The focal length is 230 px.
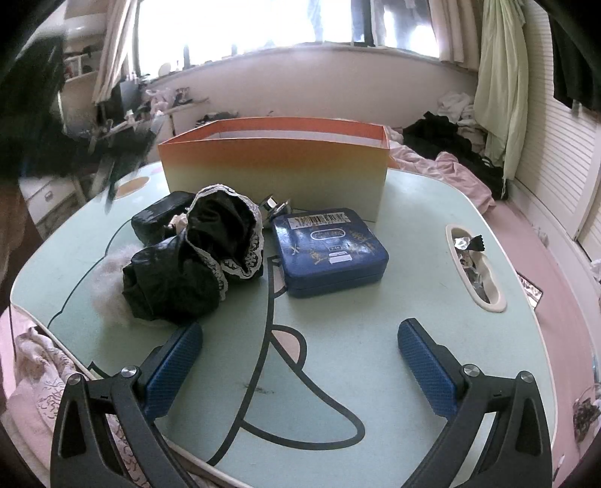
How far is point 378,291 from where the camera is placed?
0.138 m

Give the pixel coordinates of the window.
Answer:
(262,22)

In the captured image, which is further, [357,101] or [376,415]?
[357,101]

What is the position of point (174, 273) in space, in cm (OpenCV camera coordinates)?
(-6.2, 0.9, 10.1)

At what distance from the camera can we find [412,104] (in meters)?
1.049

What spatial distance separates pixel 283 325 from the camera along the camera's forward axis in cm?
12.2

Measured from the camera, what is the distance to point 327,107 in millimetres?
1220

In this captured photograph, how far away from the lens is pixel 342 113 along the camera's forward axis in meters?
1.222

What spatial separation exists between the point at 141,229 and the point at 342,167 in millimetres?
165

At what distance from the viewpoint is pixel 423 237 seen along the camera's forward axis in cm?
18.1

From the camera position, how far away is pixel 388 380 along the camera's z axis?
0.310 feet

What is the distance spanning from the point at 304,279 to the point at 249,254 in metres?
0.035

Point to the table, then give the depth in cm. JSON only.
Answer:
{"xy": [375, 300], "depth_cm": 13.3}

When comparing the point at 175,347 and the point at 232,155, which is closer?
the point at 175,347

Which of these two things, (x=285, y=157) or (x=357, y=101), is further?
(x=357, y=101)

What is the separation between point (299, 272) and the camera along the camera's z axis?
12.6cm

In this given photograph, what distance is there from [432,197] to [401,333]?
0.206 metres

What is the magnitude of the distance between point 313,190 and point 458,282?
0.132m

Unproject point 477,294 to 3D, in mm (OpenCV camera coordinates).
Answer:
(129, 28, 130)
